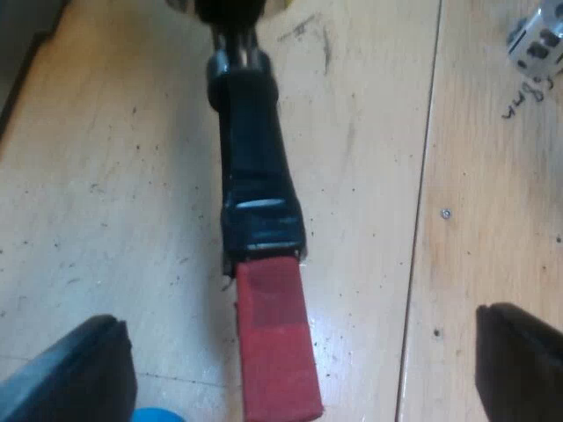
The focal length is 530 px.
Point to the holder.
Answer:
(255, 176)

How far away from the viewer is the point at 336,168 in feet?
1.045

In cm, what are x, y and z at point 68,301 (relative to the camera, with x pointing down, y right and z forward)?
(3.9, -11.2, 27.4)

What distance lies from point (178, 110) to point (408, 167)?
143 millimetres

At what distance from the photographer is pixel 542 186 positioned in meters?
0.329

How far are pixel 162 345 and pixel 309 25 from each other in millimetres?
224

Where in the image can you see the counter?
(114,176)

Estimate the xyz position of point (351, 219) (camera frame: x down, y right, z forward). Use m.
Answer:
(-0.003, 0.036, 0.308)

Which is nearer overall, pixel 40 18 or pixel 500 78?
pixel 40 18

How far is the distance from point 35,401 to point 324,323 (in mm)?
213

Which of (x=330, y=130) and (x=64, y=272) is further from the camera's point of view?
(x=330, y=130)

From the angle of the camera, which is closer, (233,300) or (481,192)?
(233,300)

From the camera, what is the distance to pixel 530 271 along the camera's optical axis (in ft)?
1.009

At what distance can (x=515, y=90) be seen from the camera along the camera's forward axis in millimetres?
354

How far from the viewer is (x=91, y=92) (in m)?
0.318

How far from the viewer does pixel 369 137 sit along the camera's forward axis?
0.329 m

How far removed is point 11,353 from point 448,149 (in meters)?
0.267

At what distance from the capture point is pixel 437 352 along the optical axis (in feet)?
0.935

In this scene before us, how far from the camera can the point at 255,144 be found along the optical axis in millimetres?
178
